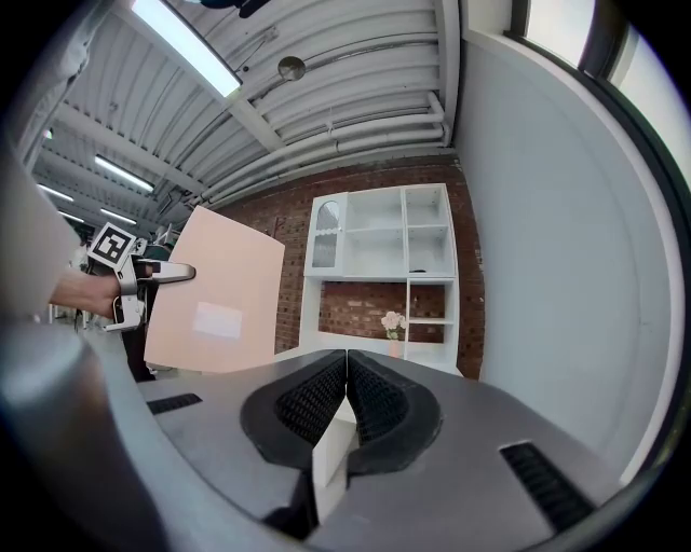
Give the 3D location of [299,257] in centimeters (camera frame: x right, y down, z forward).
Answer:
(-46.8, -13.7, 159.9)

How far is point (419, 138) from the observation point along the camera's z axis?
3.688ft

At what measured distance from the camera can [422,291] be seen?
1164 mm

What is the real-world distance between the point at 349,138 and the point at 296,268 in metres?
1.394

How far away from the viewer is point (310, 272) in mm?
1145

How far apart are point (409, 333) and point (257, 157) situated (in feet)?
9.165

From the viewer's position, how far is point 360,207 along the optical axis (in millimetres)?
1326

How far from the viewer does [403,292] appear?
1213 millimetres

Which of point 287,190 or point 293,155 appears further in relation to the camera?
point 287,190

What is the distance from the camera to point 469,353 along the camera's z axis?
3.192 ft

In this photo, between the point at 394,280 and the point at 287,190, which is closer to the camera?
the point at 394,280

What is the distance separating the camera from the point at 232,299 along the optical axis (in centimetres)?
29.0

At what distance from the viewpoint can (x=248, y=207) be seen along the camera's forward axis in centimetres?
208.6

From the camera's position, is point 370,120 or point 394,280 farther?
point 370,120

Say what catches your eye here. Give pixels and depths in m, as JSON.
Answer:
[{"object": "paler rectangular label", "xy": [218, 320], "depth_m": 0.255}]

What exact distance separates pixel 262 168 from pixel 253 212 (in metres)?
0.609

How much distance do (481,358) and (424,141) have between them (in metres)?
1.905

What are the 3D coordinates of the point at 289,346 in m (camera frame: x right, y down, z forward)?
(-0.546, 0.736, 1.455)
